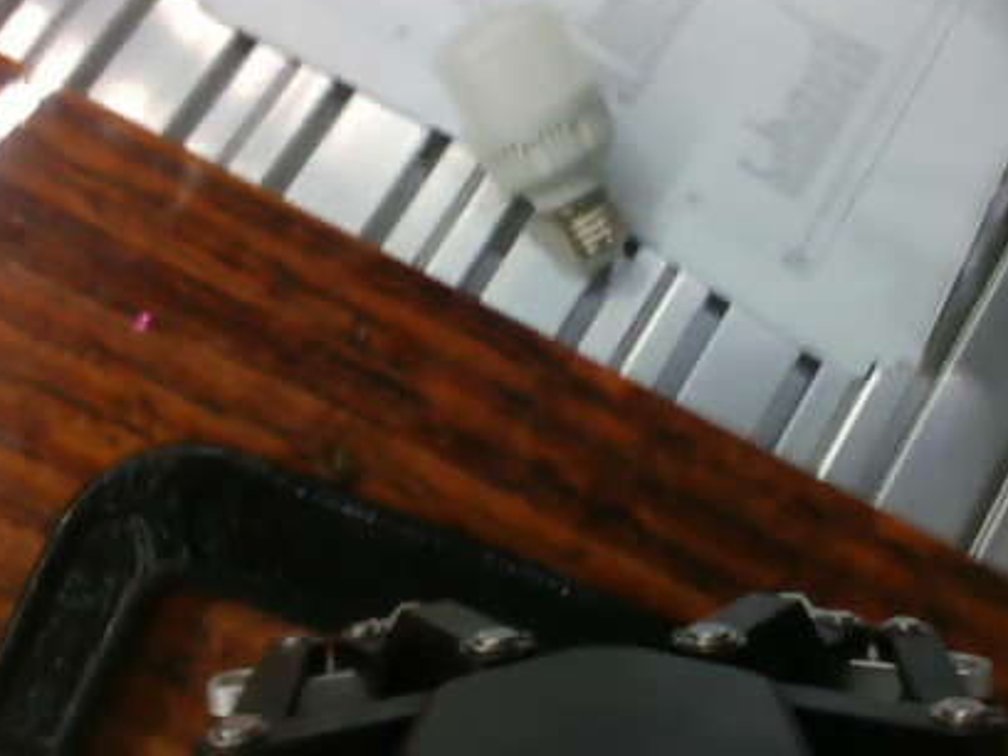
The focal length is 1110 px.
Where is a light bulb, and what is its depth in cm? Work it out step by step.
Location: (515, 72)
Endpoints: (493, 12), (593, 267)
Size in pixels = √((593 - 493)² + (267 - 12)²) = 274 px
True size ≈ 9.5 cm
Distance = focal length × true size / size in pixels = 1110 × 9.5 / 274 = 38.5 cm
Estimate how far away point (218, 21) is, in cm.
41.2
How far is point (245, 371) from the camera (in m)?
0.390
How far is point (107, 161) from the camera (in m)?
0.399
